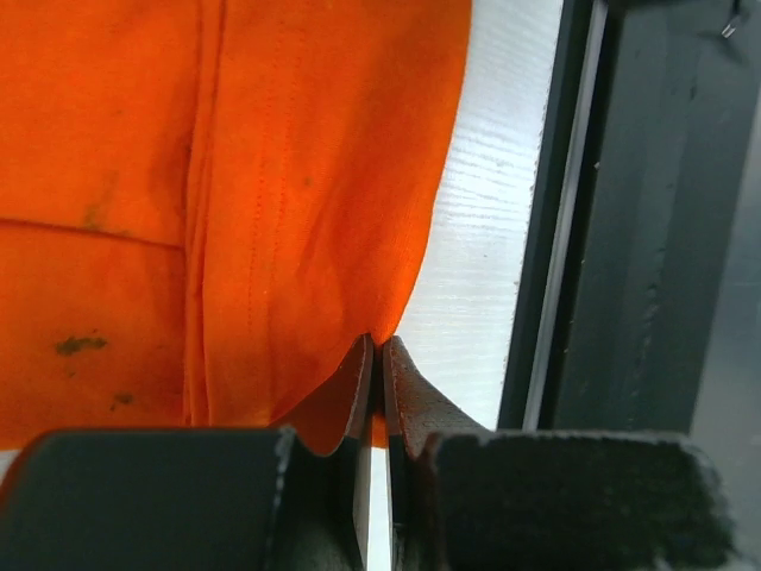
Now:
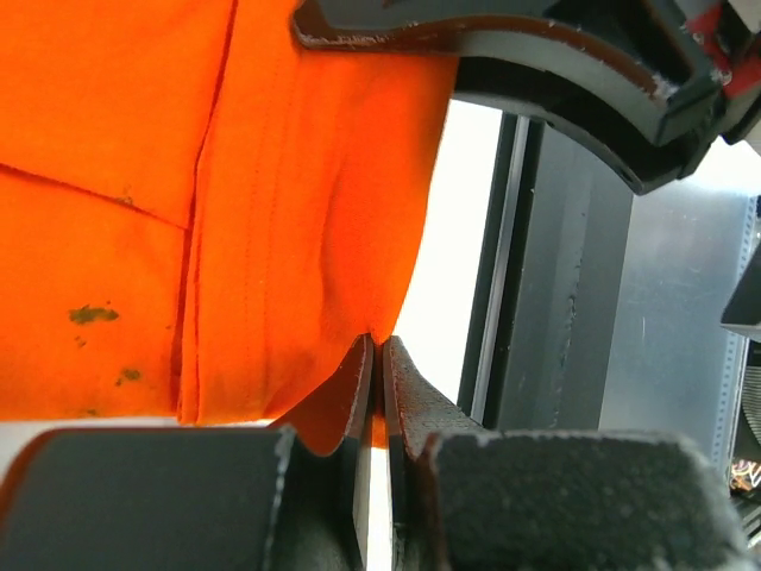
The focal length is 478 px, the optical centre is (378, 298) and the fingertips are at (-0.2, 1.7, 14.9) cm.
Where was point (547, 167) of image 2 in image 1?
[619, 128]
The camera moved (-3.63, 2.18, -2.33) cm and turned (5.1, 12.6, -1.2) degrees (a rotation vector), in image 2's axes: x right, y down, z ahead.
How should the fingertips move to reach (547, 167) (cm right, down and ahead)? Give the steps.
Same point in image 1: (619, 128)
Lens distortion: small
Corrected for the turn = (619, 128) rotated by (-5.1, -12.6, 1.2) degrees = (497, 189)
Shift in x = 497 - 547 = -50 px
Pixels from centre = 497 - 378 = 119 px
Depth = (focal length * move right - pixels from centre * move ahead) / shift = (478 * (-3.63) - 119 * (-2.33)) / (-50) = (-1735.14 - (-277.27)) / (-50) = -1457.87 / (-50) = 29.2 cm
Right of the camera: about 10.5 cm
Down from the camera: about -8.1 cm
From the fingertips = (right, down, depth) - fingertips = (10.5, -8.1, 29.2) - (-0.2, 1.7, 14.9) = (10.7, -9.8, 14.3) cm
Would closing now pinch that exact spot? no
